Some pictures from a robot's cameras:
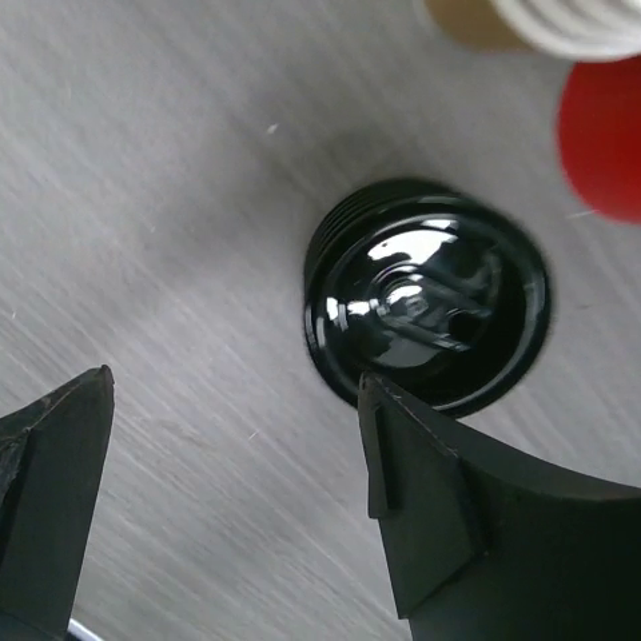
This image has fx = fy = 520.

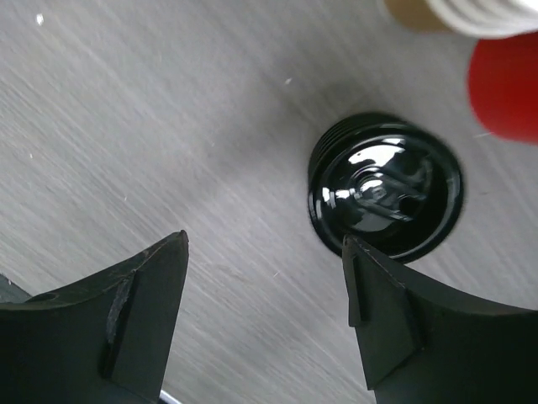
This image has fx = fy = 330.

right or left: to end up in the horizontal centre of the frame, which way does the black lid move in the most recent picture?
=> Left.
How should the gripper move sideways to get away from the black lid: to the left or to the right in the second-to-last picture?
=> Left.
